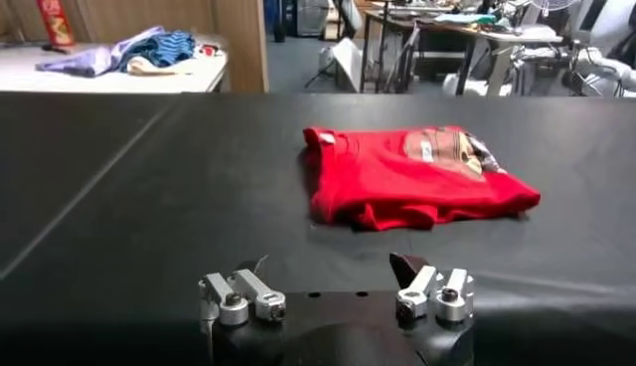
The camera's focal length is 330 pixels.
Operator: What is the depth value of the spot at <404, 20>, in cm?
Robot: I'd estimate 230.2 cm.
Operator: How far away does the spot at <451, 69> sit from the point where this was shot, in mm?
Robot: Its depth is about 3824 mm.
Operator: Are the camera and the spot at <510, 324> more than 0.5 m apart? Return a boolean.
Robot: False
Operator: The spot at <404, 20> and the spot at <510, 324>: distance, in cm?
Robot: I get 244.4 cm.
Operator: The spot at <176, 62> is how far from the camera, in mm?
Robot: Close to 888 mm.
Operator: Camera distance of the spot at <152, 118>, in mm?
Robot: It's about 598 mm away.
